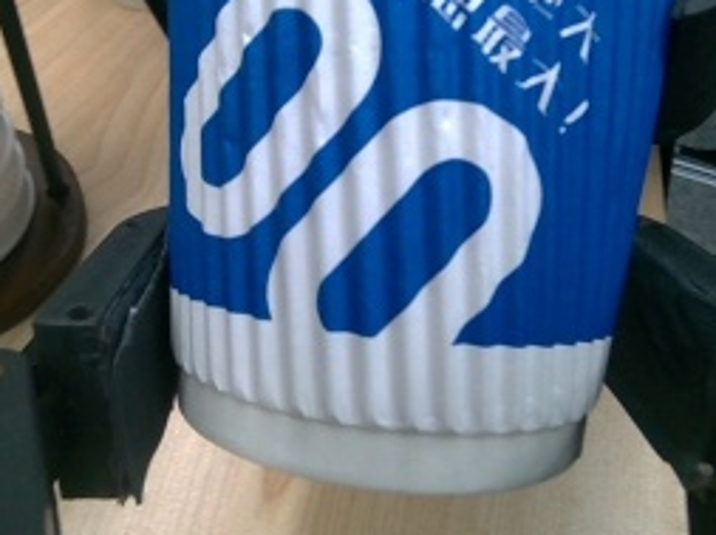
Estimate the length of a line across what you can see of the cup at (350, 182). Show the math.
Real span ≈ 5.1 cm
Edge pixels: (171, 182), (641, 182)
Apparent span = 641 - 171 = 470 px
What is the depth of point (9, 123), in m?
0.212
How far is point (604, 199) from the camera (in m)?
0.062
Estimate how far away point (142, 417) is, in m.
0.075
